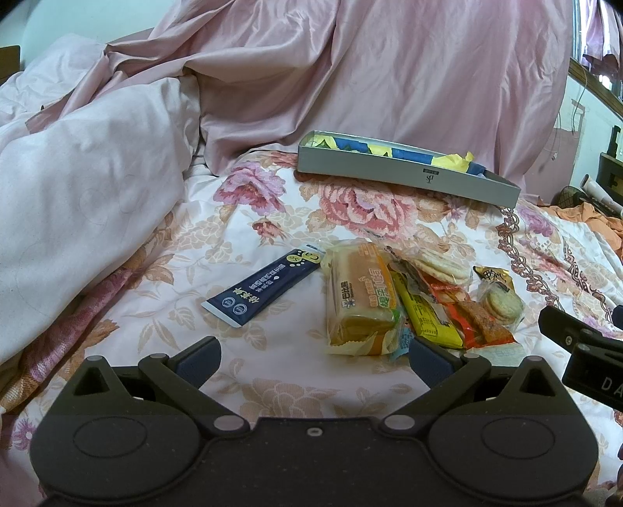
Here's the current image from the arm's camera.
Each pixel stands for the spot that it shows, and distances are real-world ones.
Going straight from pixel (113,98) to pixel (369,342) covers 0.357 metres.
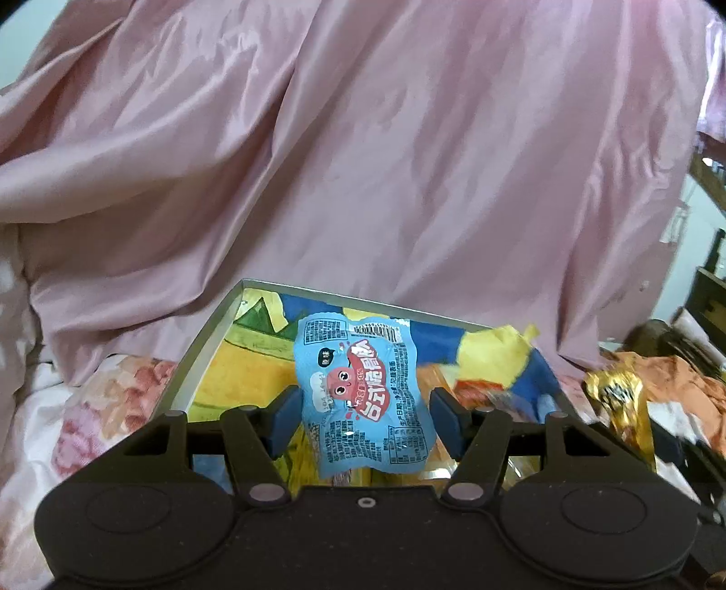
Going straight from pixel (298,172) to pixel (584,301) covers 0.533 metres.
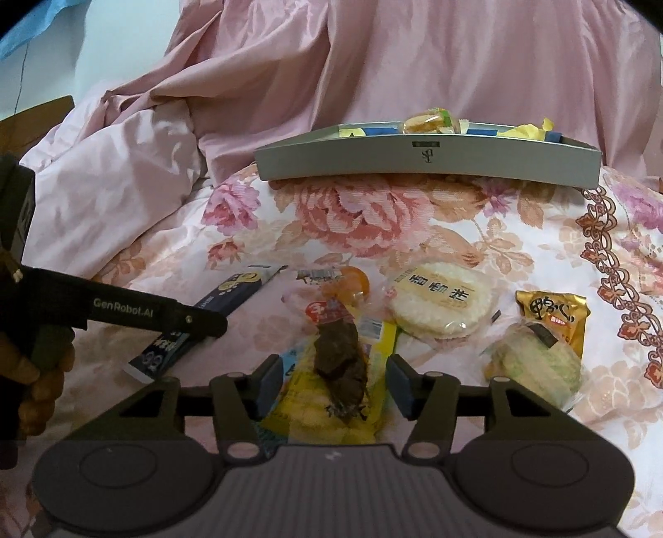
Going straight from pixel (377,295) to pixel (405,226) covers 0.093 metres.
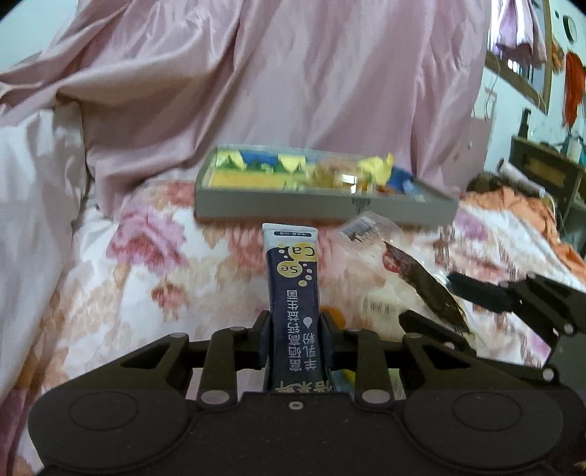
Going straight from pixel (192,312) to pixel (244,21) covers 0.453 metres.
